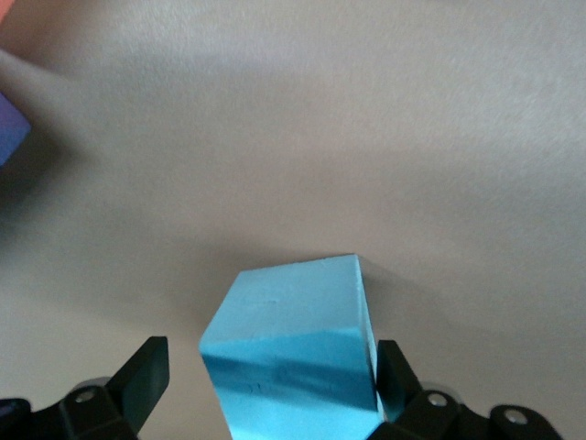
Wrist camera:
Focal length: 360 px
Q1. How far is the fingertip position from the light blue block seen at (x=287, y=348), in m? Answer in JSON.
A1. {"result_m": 0.046}

